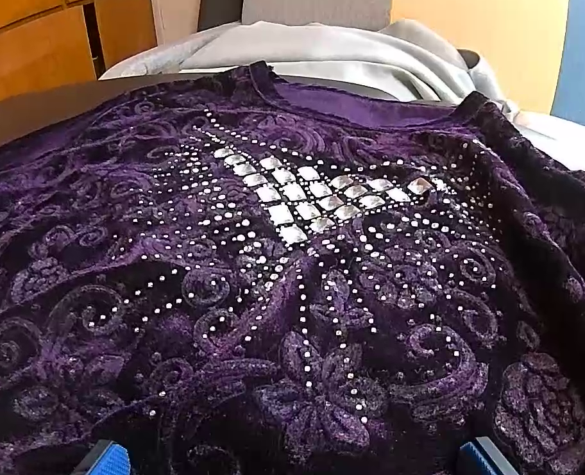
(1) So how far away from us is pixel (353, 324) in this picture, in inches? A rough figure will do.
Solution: 5 inches
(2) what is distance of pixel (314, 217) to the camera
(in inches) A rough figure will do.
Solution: 7 inches
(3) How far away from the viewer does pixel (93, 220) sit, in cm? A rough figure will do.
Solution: 19 centimeters
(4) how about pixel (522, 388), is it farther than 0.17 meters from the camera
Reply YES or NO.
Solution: NO
